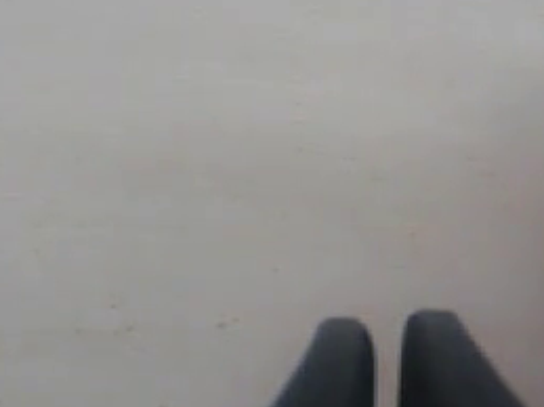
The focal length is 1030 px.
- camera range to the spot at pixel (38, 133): 0.45 metres
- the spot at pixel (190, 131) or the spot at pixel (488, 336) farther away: The spot at pixel (190, 131)
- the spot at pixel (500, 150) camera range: 0.45 metres
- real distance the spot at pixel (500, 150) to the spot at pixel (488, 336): 0.11 metres
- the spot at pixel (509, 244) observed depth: 0.40 metres
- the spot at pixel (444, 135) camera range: 0.45 metres
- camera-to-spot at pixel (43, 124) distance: 0.46 metres
